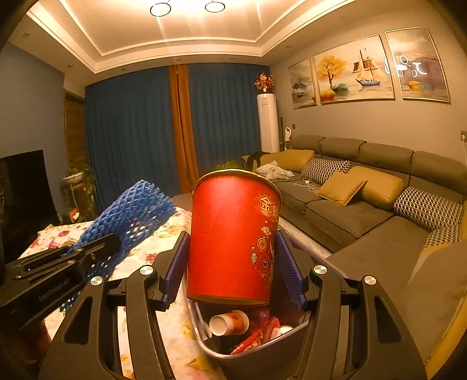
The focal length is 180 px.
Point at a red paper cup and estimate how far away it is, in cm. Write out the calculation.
Location: (235, 205)
Opposite edges: (190, 234), (273, 239)
Apparent size = sqrt((273 - 190)^2 + (239 - 234)^2) = 83 px
Actual size: about 5.2 cm
Depth = focal length * actual size / apparent size = 180 * 5.2 / 83 = 11.3 cm
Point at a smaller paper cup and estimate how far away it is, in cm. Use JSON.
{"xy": [234, 322], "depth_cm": 32.9}
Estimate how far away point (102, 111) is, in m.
2.328
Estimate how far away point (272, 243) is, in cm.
11.0
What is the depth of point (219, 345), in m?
0.306
